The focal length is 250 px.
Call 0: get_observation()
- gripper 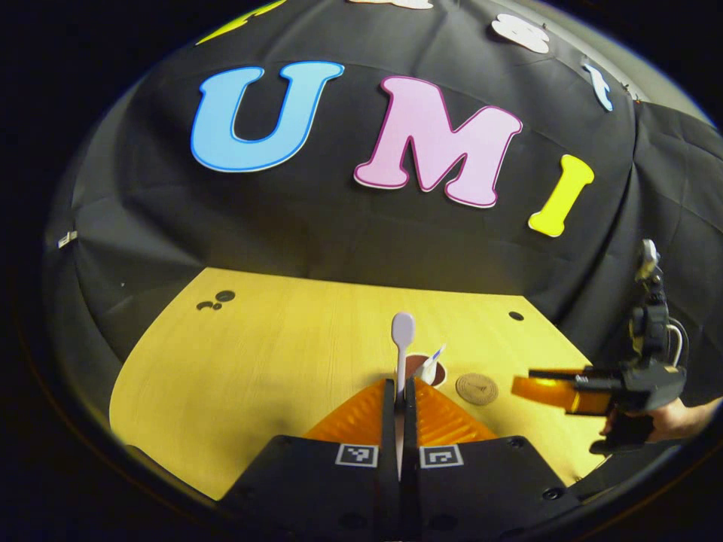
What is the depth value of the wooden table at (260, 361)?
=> 38.4 centimeters
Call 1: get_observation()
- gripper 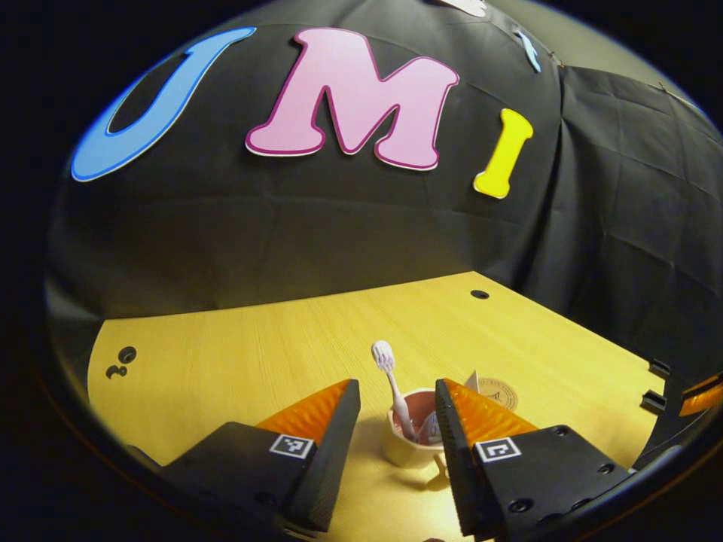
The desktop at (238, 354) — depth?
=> 32.3 centimeters
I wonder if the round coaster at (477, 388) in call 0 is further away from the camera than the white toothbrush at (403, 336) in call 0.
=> yep
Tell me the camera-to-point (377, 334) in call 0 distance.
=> 50.7 centimeters
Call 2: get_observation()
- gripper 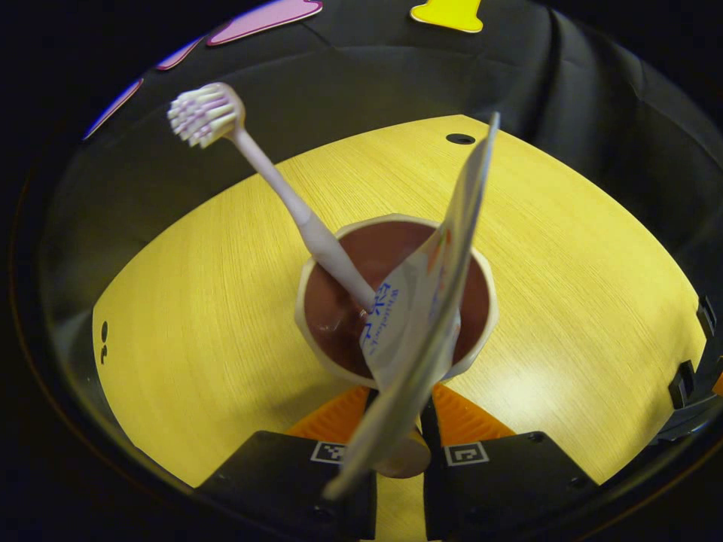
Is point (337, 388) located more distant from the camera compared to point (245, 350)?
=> nope
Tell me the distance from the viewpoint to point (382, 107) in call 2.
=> 34.1 centimeters
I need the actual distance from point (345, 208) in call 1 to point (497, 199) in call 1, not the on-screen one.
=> 45.1 centimeters
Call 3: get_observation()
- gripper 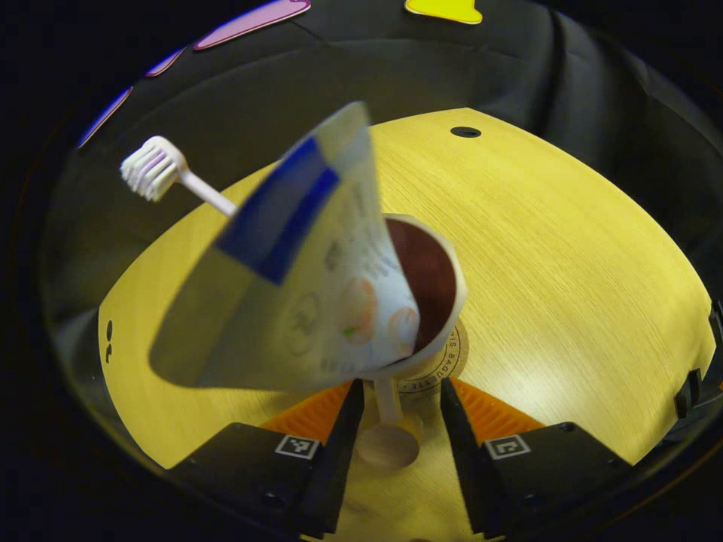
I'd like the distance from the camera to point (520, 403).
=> 11.2 centimeters
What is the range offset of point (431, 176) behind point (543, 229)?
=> 6.1 centimeters
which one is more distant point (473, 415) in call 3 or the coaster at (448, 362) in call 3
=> the coaster at (448, 362) in call 3
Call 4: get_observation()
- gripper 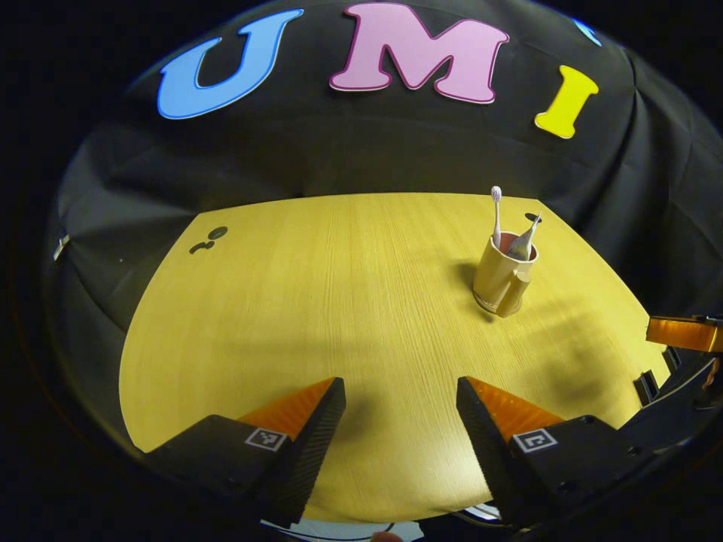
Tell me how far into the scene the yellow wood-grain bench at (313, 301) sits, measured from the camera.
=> 34.2 centimeters
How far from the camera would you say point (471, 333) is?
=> 28.9 centimeters
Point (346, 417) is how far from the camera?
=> 21.9 centimeters
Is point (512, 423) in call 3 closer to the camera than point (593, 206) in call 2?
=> yep
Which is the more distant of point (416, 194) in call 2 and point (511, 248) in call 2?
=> point (416, 194) in call 2
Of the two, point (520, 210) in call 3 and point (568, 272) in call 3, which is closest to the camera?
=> point (568, 272) in call 3
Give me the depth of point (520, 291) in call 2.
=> 18.6 centimeters
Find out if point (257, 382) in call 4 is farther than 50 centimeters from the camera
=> nope
